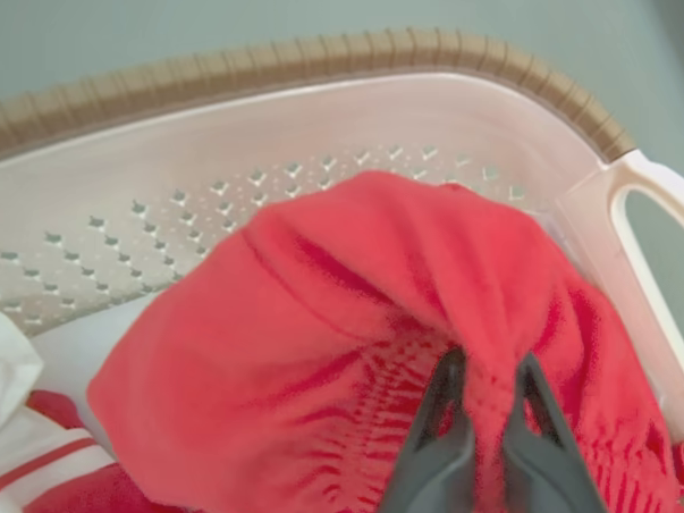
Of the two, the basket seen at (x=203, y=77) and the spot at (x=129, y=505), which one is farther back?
The spot at (x=129, y=505)

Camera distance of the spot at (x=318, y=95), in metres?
0.176 m

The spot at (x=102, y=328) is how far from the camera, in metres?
0.238 m

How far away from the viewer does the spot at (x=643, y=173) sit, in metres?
0.164 m

